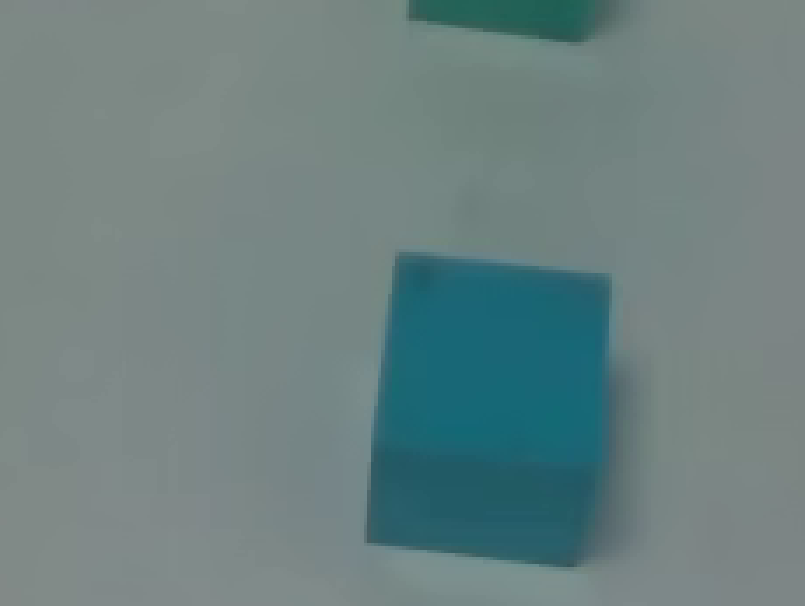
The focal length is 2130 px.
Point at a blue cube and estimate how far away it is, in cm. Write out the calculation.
Location: (491, 453)
Edge pixels: (477, 556), (511, 267)
Span in pixels = √((511 − 477)² + (556 − 267)²) = 291 px
Actual span ≈ 5.5 cm
Depth = focal length × actual span / span in pixels = 2130 × 5.5 / 291 = 40.3 cm
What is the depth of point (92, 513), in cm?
41.1
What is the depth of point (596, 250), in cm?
45.5
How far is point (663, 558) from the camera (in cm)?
41.0
